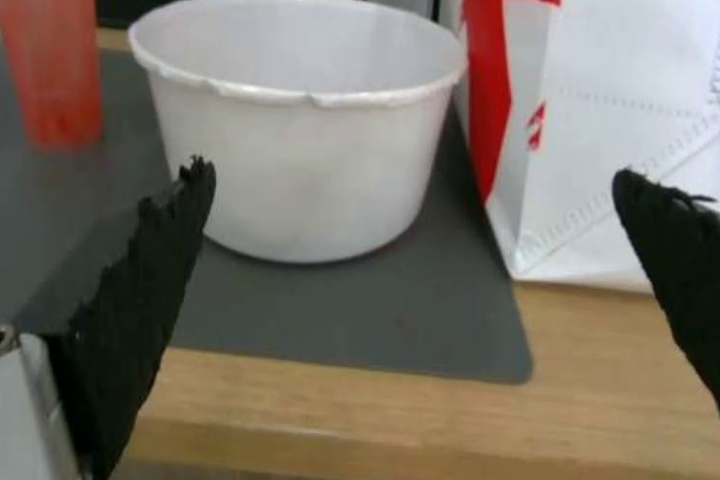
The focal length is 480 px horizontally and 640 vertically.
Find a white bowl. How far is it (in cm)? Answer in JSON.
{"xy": [299, 121], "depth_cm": 25.2}
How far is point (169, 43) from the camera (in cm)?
36.3
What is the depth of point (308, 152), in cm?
26.0
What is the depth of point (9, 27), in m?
0.351
